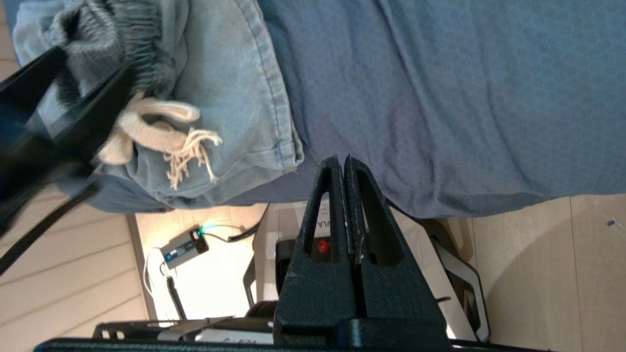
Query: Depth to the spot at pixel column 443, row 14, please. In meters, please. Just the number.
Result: 0.235
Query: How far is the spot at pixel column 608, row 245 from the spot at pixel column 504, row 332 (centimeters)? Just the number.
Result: 32.4
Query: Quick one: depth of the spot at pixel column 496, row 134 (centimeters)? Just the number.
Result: 24.6
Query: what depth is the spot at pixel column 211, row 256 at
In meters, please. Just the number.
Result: 1.244
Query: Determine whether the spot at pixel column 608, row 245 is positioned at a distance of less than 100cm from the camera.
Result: Yes
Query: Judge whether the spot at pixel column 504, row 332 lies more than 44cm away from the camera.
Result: Yes
